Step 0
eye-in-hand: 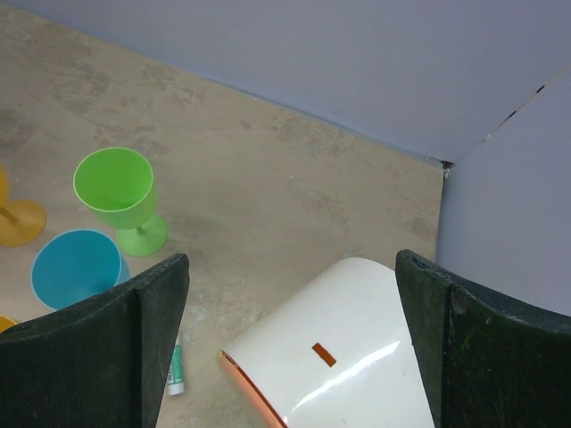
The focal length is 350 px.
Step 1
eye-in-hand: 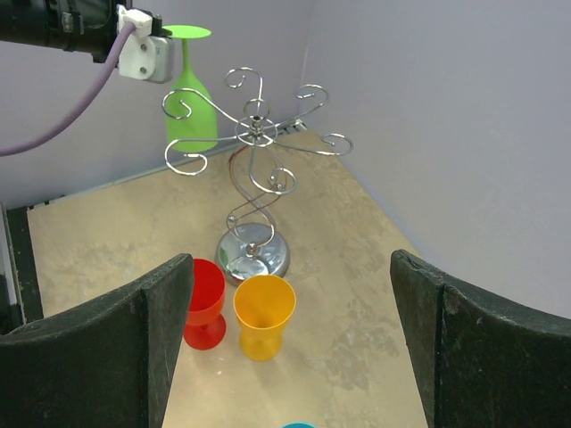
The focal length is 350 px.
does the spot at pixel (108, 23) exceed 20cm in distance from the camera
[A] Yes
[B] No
A
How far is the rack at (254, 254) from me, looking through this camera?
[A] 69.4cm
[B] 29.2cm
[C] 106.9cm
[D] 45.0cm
A
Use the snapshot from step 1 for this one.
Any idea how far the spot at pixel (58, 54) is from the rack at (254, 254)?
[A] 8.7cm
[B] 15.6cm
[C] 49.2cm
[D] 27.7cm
C
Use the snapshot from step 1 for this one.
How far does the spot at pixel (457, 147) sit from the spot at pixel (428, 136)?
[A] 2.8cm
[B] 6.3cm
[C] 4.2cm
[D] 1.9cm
B
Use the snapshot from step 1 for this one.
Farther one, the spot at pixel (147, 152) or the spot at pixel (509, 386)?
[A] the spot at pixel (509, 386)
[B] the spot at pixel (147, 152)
B
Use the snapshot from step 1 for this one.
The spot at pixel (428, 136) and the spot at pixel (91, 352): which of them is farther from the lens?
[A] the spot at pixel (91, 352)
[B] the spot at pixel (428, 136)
B
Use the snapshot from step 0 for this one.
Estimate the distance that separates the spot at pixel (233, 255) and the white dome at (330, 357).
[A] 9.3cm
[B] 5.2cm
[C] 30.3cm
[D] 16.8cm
C
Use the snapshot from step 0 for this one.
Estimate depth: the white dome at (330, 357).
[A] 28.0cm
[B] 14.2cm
A
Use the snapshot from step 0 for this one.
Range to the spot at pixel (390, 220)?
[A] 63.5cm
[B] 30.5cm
A
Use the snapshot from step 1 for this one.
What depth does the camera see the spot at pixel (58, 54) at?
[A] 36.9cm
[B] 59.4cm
B
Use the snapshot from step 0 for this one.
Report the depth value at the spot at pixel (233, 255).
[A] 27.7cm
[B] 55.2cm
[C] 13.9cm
B
